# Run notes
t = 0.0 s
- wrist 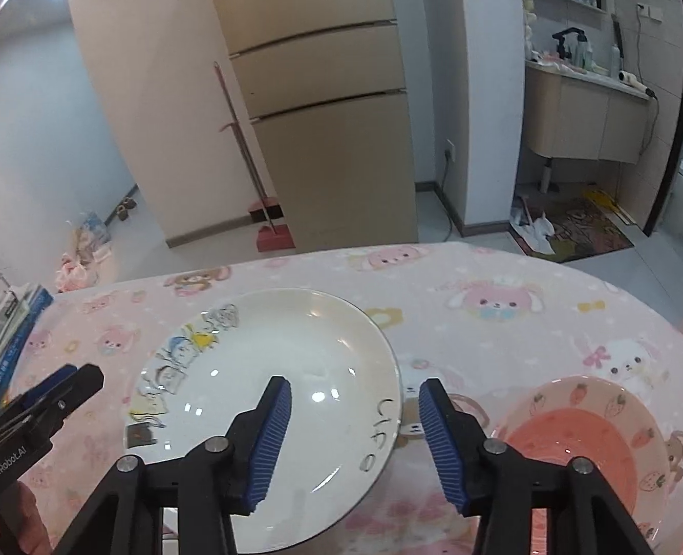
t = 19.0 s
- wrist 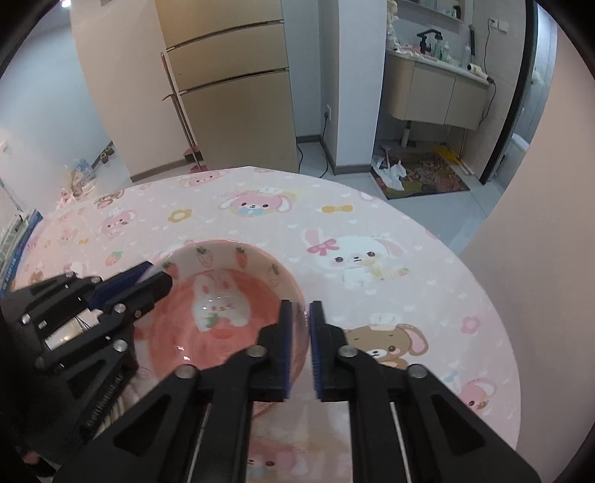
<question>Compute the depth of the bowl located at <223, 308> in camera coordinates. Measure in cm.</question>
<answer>16.4 cm</answer>
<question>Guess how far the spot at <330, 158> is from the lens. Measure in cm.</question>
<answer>144.1 cm</answer>
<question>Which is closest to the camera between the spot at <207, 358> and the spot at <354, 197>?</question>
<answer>the spot at <207, 358></answer>
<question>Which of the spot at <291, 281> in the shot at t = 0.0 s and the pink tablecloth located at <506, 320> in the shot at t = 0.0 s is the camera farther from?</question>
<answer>the spot at <291, 281> in the shot at t = 0.0 s</answer>
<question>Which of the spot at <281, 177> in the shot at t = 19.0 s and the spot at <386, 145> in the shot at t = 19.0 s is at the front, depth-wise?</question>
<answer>the spot at <281, 177> in the shot at t = 19.0 s</answer>
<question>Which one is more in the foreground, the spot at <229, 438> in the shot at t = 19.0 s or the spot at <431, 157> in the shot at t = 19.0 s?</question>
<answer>the spot at <229, 438> in the shot at t = 19.0 s</answer>
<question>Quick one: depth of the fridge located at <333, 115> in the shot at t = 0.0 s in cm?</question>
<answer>92.8 cm</answer>
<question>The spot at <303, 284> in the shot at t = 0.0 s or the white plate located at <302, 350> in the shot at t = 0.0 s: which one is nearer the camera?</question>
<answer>the white plate located at <302, 350> in the shot at t = 0.0 s</answer>
